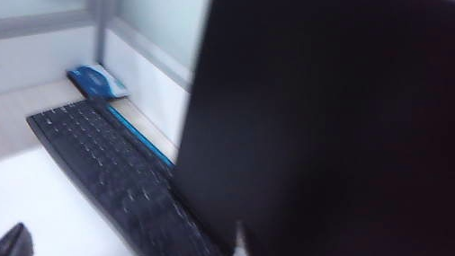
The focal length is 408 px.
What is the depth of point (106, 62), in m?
0.981
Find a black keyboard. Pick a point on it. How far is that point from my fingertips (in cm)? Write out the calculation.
Where the fingertips would meet: at (134, 228), depth ≈ 9.6 cm
Black keyboard: at (123, 183), depth ≈ 60.5 cm
Ahead = object depth − fingertip depth = 60.5 − 9.6 = 50.9 cm
Right of the fingertips ≈ -6.3 cm
Down from the fingertips ≈ 13.2 cm
Distance = √(ahead² + right² + down²) = √(50.9² + (-6.3)² + 13.2²) = 53.0 cm
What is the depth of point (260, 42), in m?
0.352
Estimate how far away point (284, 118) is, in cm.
34.9
